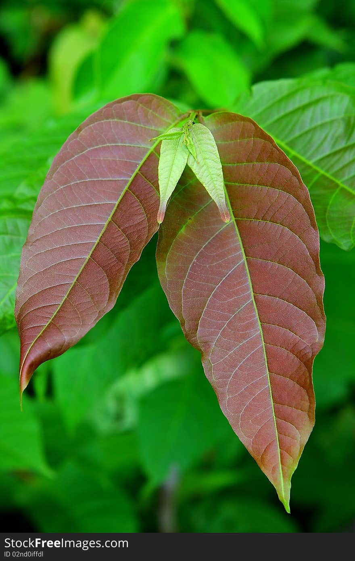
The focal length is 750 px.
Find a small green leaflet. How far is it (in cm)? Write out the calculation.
Location: (195, 161)
Endpoints: (177, 127), (224, 221)
Size in pixels = sqrt((224 - 177)**2 + (221 - 127)**2) = 105 px
Actual size ~ 3.0 cm
Depth = focal length * actual size / size in pixels = 750 * 3.0 / 105 = 21.4 cm
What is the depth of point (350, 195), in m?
0.238
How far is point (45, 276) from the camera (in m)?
0.218
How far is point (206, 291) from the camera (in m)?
0.222
